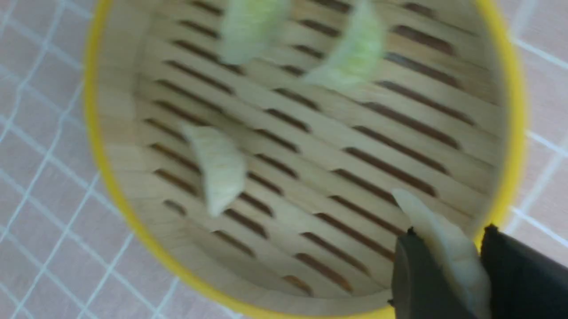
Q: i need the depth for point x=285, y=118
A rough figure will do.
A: about 25 cm
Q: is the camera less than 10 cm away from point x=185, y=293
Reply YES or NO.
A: NO
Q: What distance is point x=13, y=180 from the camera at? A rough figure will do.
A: about 33 cm
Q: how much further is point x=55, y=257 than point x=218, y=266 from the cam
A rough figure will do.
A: about 6 cm
